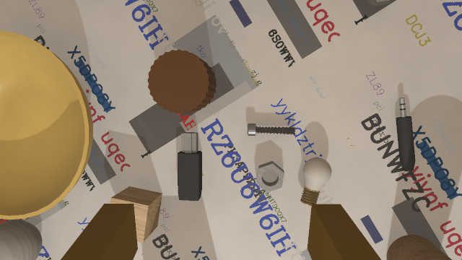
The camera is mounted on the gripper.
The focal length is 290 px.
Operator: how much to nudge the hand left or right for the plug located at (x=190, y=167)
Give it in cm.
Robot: left: 2.6
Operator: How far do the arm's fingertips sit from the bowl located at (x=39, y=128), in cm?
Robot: 19.5
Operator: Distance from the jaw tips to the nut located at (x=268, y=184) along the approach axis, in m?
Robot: 0.086
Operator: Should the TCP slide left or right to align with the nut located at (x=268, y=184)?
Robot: right
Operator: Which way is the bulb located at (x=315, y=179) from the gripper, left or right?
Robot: right
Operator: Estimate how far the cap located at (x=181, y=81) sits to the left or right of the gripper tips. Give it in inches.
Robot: left: 1.1
